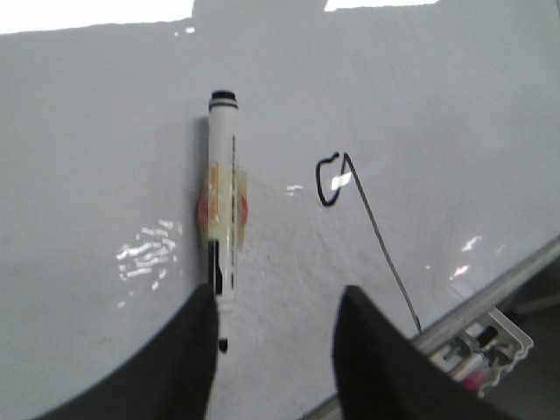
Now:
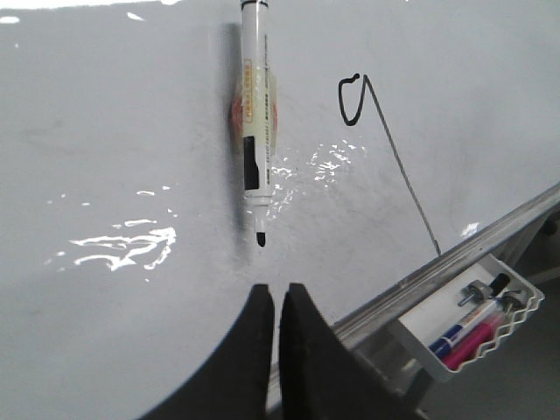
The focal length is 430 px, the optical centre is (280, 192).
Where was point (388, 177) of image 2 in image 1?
[367, 255]
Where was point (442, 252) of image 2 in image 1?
[423, 328]
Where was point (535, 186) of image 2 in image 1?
[526, 248]
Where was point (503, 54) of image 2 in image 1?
[495, 113]
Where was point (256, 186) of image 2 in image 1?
[219, 291]
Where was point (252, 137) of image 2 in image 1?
[216, 242]
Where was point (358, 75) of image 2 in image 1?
[337, 154]
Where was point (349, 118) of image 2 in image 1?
[327, 199]
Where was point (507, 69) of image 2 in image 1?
[500, 128]
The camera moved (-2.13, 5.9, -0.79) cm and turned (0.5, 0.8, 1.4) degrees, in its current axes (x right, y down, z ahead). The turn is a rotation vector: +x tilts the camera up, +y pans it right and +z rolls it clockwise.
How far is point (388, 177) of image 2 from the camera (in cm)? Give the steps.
In image 1: (367, 255)
Lens distortion: small
Without the rotation = (367, 255) rotated by (-0.5, -0.8, -1.4) degrees = (362, 257)
Parallax in y = 257 - 177 = 80 px
Pixels from centre = 257 - 192 = 65 px
Depth = (focal length * move down - pixels from centre * move ahead) / parallax = (430 * 5.9 - 65 * (-0.79)) / 80 = (2537 - (-51.35)) / 80 = 2588.35 / 80 = 32.4 cm
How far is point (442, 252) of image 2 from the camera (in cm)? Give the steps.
In image 1: (423, 328)
Lens distortion: small
Without the rotation = (423, 328) rotated by (-0.5, -0.8, -1.4) degrees = (420, 328)
Parallax in y = 328 - 252 = 76 px
Pixels from centre = 328 - 192 = 136 px
Depth = (focal length * move down - pixels from centre * move ahead) / parallax = (430 * 5.9 - 136 * (-0.79)) / 76 = (2537 - (-107.44)) / 76 = 2644.44 / 76 = 34.8 cm
